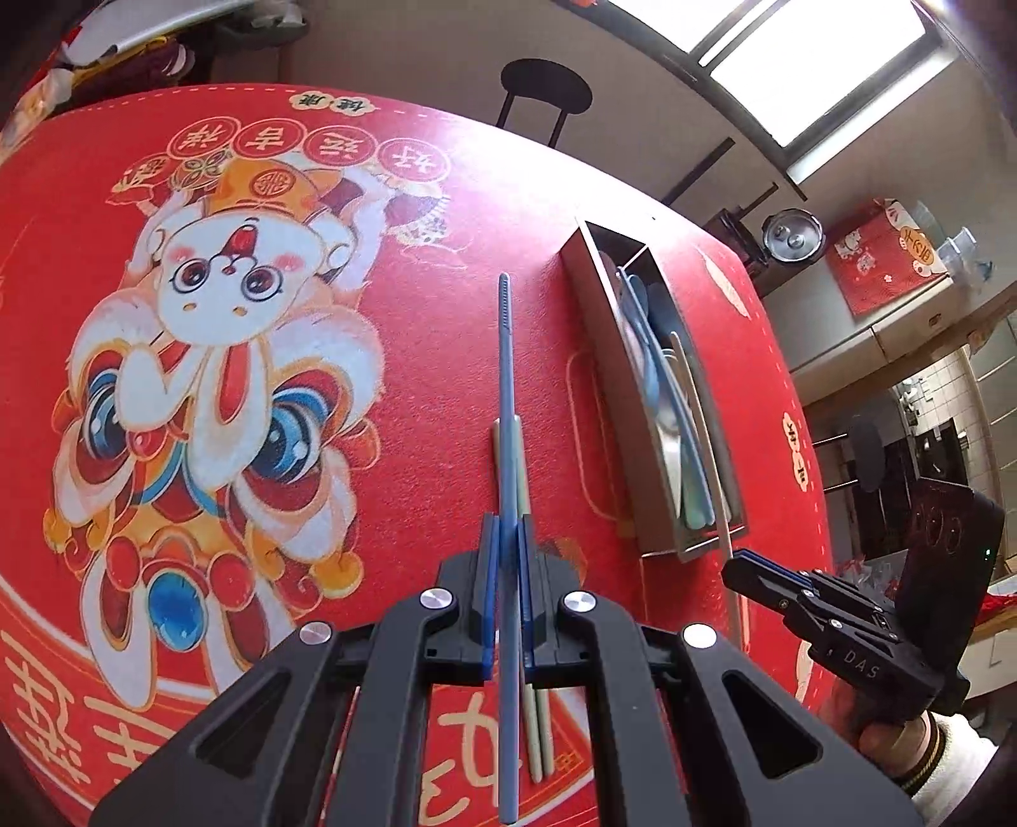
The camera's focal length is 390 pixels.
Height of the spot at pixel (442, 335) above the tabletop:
0.0 centimetres.
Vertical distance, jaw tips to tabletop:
7.8 centimetres.
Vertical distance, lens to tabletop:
19.8 centimetres.
